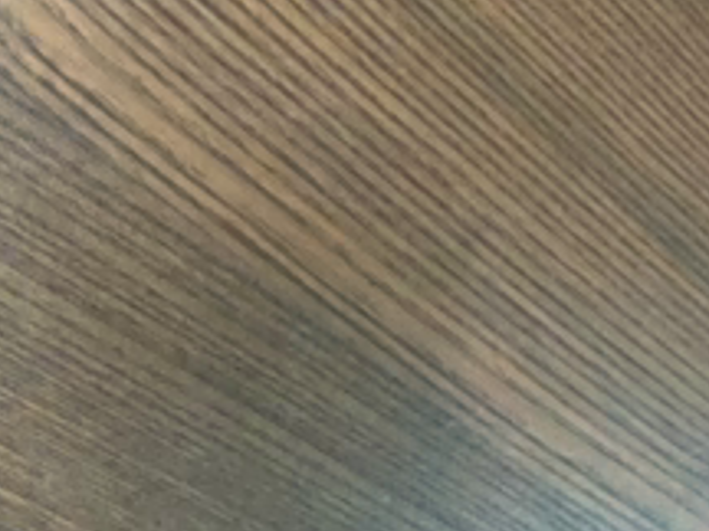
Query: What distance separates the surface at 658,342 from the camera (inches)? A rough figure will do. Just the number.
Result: 8
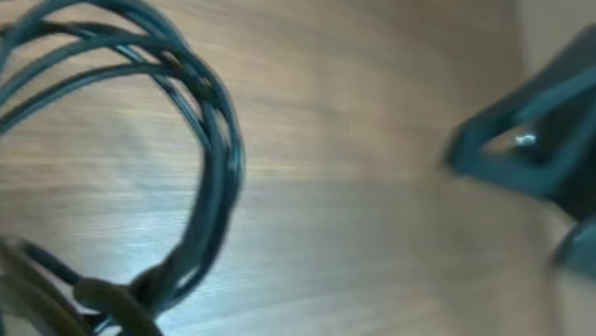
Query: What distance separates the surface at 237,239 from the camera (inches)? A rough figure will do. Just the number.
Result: 14
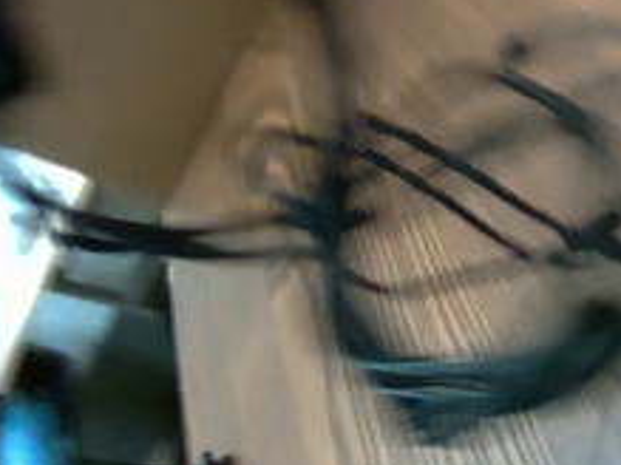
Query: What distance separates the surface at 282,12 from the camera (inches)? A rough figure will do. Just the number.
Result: 32
